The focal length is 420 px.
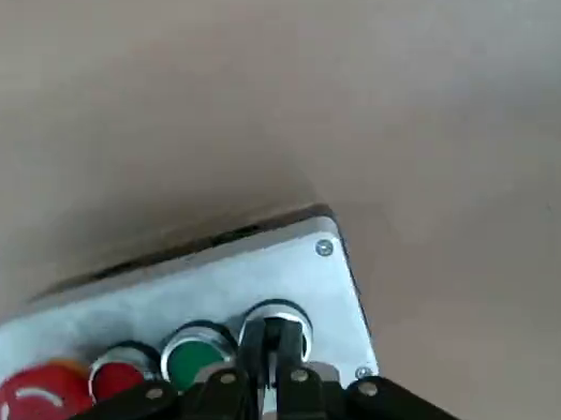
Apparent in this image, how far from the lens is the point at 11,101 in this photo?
234mm

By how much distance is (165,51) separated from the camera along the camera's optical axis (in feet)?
0.728

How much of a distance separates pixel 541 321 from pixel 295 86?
7.58 inches

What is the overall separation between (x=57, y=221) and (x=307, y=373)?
0.195 metres

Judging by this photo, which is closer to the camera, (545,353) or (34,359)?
(34,359)

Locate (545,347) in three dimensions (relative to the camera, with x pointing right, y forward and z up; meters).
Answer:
(0.153, 0.234, -0.080)

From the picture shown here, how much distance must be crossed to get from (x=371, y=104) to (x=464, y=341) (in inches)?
5.75

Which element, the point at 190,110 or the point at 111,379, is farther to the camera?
the point at 190,110

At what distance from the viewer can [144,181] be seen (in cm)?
23.6

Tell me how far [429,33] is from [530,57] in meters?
0.054

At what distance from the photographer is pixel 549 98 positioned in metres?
0.209

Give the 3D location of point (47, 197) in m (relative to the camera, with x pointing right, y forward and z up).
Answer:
(-0.133, 0.243, 0.007)

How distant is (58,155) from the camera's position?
238 mm

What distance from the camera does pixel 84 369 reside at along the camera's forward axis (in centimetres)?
17.9

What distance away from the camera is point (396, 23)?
0.209 meters

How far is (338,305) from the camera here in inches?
6.65

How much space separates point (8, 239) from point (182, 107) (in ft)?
0.429

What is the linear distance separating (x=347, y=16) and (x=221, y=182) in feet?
0.364

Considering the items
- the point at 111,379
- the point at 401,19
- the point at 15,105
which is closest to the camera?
the point at 111,379

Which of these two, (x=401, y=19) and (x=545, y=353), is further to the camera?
(x=545, y=353)

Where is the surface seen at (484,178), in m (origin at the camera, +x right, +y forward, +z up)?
(0.111, 0.220, 0.017)

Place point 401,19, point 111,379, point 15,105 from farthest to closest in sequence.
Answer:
point 15,105 → point 401,19 → point 111,379

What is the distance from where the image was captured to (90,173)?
0.238m
